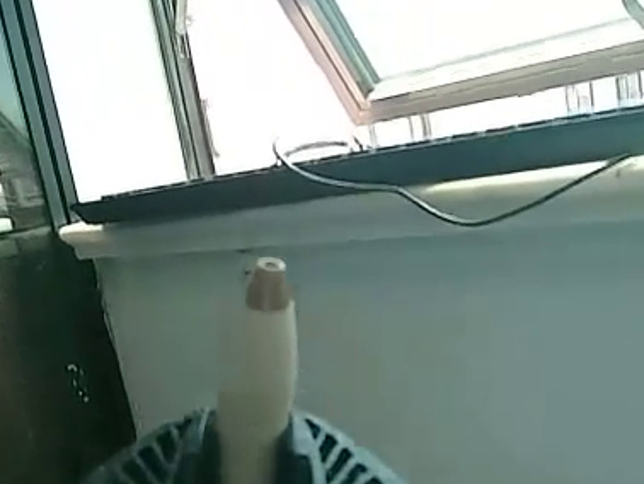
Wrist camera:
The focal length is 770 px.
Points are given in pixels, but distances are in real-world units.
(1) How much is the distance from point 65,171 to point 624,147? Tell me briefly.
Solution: Just about 19.6 inches.
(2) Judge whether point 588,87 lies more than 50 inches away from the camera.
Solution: no
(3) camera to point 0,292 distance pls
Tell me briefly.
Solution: 26.9 inches or so.
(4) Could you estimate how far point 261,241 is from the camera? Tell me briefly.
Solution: I'd say 21.2 inches.
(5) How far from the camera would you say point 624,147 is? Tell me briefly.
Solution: Maybe 15.1 inches.
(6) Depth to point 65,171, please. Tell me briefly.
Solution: That's 27.6 inches.
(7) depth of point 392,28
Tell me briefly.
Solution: Around 36.5 inches.
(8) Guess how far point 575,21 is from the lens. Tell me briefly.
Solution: Maybe 31.6 inches.
